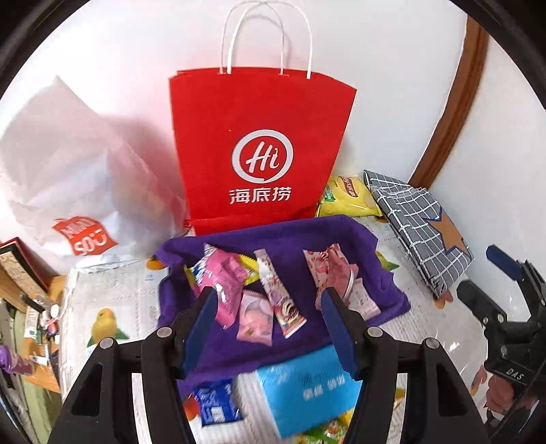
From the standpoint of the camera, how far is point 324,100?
0.707 feet

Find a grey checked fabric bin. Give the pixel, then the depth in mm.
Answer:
[420,229], 420 mm

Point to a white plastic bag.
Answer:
(68,178)

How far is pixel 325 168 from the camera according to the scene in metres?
0.30

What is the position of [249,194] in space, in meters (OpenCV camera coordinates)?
(-0.028, -0.065, 0.312)

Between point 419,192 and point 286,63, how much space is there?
525 mm

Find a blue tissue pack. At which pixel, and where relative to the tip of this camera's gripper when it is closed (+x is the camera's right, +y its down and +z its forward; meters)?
(307,389), offset (0.040, 0.123, 0.042)

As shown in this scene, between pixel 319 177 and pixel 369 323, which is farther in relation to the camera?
pixel 319 177

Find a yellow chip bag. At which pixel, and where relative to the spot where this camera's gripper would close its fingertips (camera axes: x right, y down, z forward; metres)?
[348, 196], offset (0.171, -0.121, 0.292)

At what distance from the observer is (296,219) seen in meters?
0.36

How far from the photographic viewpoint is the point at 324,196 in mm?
398

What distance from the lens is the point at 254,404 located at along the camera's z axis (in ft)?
0.66

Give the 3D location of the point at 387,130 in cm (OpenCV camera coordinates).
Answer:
(29.2, -26.1, 40.8)

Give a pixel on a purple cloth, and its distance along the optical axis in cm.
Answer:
(293,236), 36.8 cm

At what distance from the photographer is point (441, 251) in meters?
0.38

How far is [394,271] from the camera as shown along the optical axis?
353mm

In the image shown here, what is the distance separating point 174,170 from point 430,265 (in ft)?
1.74

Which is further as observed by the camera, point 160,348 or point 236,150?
point 236,150

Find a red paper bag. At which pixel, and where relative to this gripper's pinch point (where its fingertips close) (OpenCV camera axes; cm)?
[259, 147], offset (-1.1, -15.1, 12.4)

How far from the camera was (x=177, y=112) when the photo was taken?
187mm

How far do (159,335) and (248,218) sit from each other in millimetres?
288

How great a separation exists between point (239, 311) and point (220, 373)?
0.284ft

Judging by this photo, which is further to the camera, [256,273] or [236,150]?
[256,273]
